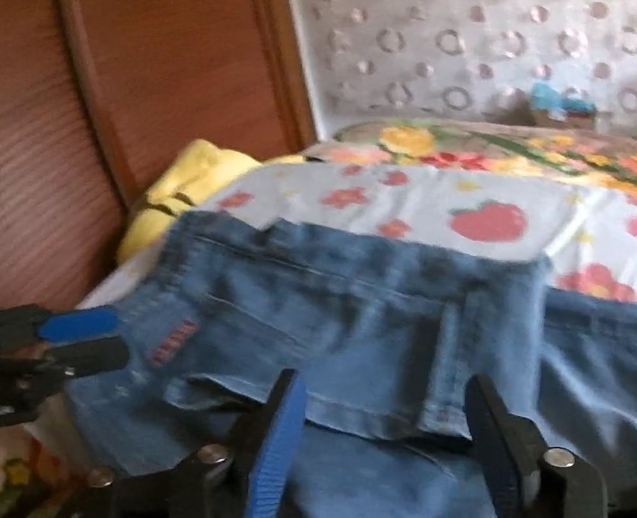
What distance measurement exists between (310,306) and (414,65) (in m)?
1.996

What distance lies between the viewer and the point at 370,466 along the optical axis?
0.177m

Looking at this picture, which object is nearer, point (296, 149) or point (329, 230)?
point (329, 230)

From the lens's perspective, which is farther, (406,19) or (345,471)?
(406,19)

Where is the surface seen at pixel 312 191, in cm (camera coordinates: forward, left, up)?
(50.1, 0.9, 8.6)

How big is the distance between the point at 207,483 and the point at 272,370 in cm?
17.6

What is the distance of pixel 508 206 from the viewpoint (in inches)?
14.51

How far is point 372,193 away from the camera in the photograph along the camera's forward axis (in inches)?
17.99

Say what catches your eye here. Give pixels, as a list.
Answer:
- wooden headboard (11, 77)

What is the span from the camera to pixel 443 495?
0.532 ft

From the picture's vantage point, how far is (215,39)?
1.027m

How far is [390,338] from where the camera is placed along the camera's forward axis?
24.0 cm

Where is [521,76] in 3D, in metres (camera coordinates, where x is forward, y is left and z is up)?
(1.639, -0.977, 0.939)

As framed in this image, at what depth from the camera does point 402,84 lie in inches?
78.52

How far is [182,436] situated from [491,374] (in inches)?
7.28

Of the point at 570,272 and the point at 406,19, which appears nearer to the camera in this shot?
the point at 570,272

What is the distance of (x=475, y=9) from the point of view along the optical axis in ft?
5.064

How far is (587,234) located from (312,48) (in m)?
2.205
